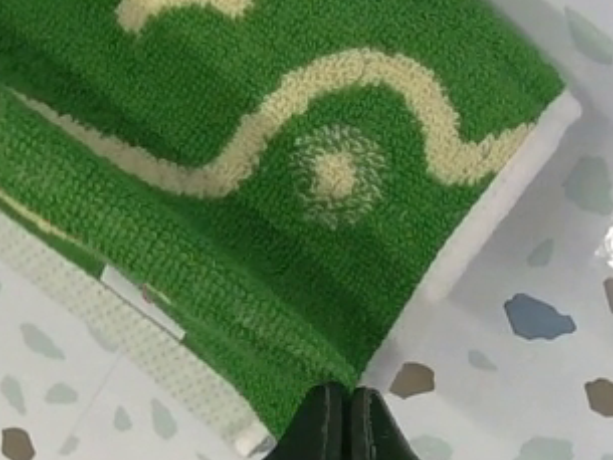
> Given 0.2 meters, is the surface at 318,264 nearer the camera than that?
Yes.
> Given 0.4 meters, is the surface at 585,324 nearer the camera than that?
Yes.
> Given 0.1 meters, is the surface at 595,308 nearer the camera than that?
No.
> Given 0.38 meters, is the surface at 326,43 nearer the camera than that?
Yes.
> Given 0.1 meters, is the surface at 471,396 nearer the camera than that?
No.
